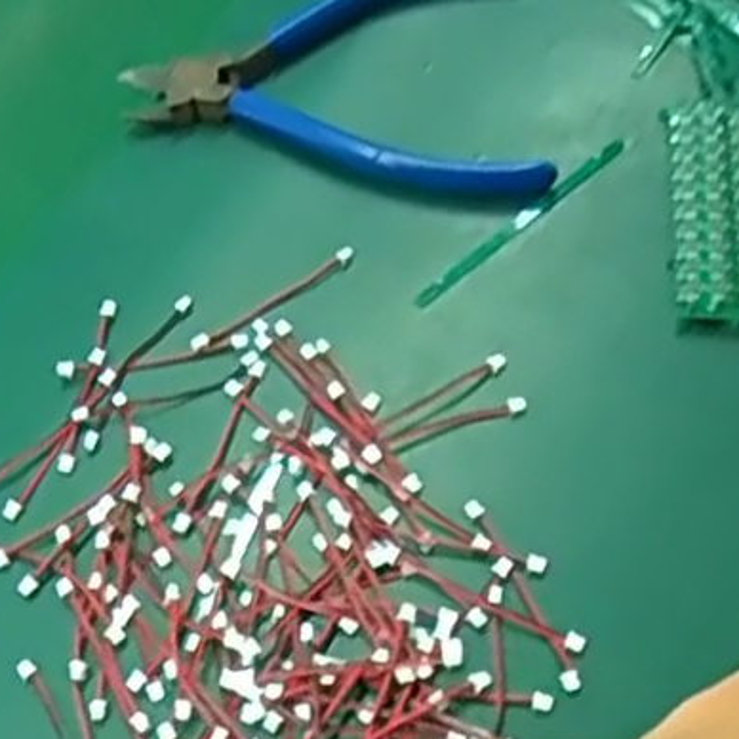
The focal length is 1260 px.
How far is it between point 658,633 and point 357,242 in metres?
0.151

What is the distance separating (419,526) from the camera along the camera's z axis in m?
0.348

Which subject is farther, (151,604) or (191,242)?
(191,242)

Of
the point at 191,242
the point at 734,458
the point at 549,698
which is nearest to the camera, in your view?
the point at 549,698

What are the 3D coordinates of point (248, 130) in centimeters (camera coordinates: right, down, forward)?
(-4.1, -8.0, 42.5)

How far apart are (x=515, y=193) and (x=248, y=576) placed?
15.1 cm

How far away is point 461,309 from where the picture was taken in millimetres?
384

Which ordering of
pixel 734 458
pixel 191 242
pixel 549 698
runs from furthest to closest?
pixel 191 242 → pixel 734 458 → pixel 549 698

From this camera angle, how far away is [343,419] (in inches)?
14.42

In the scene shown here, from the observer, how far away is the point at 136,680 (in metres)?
0.329

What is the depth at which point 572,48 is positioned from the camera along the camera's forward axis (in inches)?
17.67

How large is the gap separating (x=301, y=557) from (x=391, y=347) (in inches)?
2.84

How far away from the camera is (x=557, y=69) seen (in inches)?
17.47

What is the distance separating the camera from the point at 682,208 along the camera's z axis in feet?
1.307

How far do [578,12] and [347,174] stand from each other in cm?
11.0

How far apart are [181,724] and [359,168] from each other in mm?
187

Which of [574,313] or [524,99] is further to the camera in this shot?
[524,99]

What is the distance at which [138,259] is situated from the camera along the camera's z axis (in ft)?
1.320

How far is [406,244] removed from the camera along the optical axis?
0.401 metres

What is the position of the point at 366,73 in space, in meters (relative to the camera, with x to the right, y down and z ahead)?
(-0.001, -0.101, 0.434)

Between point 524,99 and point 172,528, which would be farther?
point 524,99

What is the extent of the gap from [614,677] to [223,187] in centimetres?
19.8

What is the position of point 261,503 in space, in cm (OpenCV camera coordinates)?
(-3.0, 3.8, 35.4)
